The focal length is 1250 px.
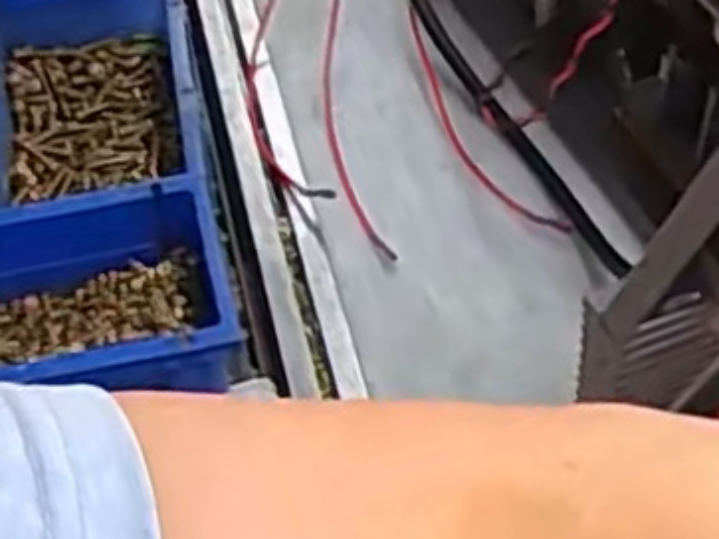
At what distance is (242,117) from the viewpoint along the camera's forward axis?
804 mm

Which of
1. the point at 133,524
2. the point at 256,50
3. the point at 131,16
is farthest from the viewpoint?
the point at 256,50

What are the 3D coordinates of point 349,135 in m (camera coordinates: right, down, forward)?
(-0.006, -0.084, 0.788)

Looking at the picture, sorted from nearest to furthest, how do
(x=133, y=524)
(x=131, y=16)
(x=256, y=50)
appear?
1. (x=133, y=524)
2. (x=131, y=16)
3. (x=256, y=50)

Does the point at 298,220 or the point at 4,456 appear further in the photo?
the point at 298,220

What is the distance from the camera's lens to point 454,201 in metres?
0.739

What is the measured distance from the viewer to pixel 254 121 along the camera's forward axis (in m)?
0.806

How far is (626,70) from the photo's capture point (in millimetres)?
792

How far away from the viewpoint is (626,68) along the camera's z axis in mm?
794

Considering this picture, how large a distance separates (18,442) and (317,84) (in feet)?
2.061

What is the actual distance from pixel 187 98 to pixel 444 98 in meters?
0.203

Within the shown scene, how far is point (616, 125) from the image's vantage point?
786mm

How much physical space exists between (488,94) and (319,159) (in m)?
0.112

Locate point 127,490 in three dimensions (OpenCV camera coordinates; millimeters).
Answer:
(-38, 36, 208)

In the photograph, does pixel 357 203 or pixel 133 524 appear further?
pixel 357 203

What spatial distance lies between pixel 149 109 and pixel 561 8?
10.84 inches

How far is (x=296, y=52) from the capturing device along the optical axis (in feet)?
2.732

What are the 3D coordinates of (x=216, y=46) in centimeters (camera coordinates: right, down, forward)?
(-9.7, -15.2, 84.6)

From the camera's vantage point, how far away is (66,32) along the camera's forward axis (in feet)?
2.415

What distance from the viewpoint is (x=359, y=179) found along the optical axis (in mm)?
769
